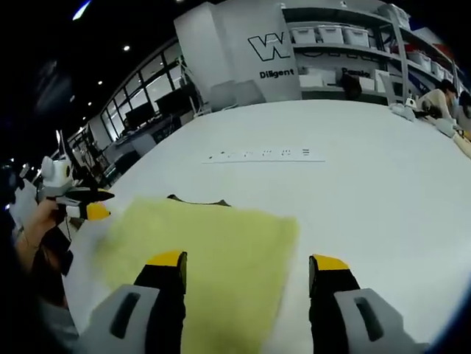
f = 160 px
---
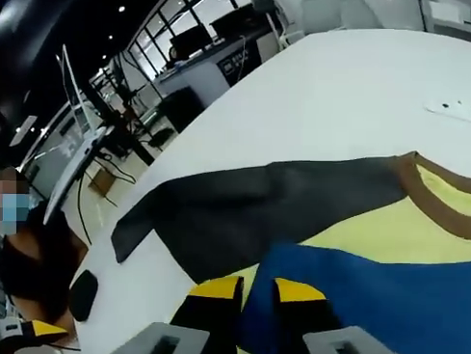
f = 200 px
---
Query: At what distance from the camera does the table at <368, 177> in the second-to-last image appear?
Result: About 7.9 inches from the camera.
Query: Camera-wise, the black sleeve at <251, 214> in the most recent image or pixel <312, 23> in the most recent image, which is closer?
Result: The closer one is the black sleeve at <251, 214> in the most recent image.
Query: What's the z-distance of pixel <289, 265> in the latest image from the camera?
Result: Around 5.3 inches.
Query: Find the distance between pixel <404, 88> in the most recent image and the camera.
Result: Maybe 8.0 inches.
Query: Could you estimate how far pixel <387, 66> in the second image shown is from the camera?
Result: It's about 10.3 inches away.
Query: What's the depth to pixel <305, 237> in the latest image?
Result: Looks like 5.8 inches.
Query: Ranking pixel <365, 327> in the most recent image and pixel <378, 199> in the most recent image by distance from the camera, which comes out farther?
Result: Pixel <378, 199> in the most recent image is the farther one.
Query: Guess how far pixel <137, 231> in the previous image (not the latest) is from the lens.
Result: It's 9.1 inches away.
